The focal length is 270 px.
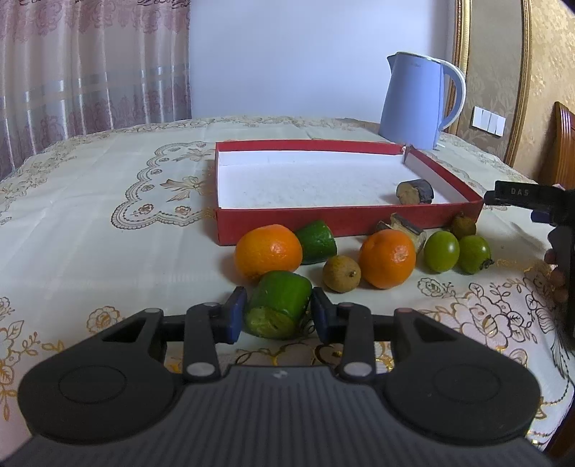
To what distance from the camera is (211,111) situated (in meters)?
1.251

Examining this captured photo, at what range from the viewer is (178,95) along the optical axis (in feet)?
3.914

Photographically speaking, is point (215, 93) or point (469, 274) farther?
point (215, 93)

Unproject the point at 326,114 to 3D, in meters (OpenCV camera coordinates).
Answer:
(0.212, -0.527, 1.156)

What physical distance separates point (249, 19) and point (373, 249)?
1.263m

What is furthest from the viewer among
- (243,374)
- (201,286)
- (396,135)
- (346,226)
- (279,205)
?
(396,135)

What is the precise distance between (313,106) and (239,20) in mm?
566

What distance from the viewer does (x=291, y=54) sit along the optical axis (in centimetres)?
102.4

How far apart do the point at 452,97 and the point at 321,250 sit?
1.056 m

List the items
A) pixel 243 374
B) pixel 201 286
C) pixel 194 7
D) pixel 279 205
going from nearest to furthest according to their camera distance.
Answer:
pixel 243 374
pixel 201 286
pixel 279 205
pixel 194 7

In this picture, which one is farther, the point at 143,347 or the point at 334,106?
the point at 334,106

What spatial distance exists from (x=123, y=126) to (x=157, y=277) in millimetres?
959

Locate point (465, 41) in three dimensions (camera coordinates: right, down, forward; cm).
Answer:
(73.4, -73.8, 66.7)

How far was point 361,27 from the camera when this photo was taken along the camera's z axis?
0.875m

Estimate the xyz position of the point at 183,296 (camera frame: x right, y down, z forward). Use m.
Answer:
(-0.065, 0.046, 0.169)

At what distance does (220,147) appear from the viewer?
347mm

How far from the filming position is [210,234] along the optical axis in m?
0.230

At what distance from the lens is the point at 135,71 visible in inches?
33.92

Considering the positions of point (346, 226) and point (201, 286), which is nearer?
point (201, 286)

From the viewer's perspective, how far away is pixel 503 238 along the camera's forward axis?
0.253 m

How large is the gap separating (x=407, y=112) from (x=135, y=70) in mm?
1033

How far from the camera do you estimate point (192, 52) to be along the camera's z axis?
3.568 feet

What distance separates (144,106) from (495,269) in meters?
1.296
